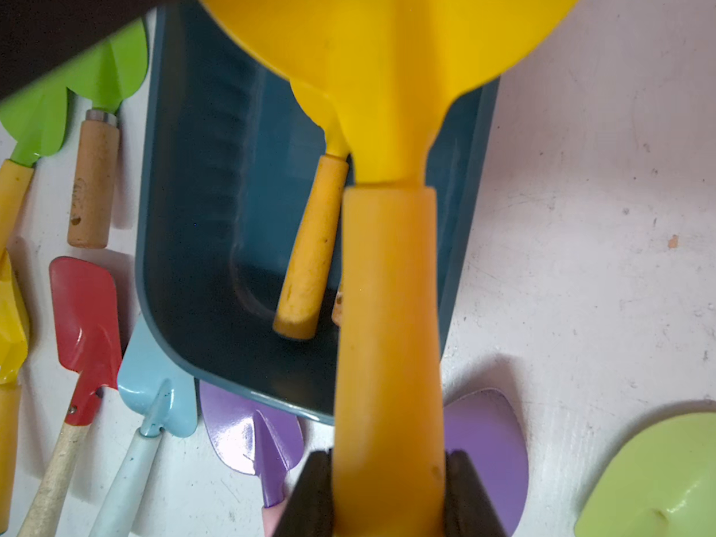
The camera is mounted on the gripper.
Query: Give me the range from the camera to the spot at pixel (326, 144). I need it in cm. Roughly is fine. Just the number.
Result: 23
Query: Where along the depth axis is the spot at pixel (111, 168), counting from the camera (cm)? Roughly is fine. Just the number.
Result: 29
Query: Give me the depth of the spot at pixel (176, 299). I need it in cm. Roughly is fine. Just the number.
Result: 23
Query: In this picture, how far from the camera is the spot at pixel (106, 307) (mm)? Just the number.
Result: 301
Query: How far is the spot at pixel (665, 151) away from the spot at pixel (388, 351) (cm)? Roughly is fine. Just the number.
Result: 20
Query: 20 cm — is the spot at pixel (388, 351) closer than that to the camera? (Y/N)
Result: Y
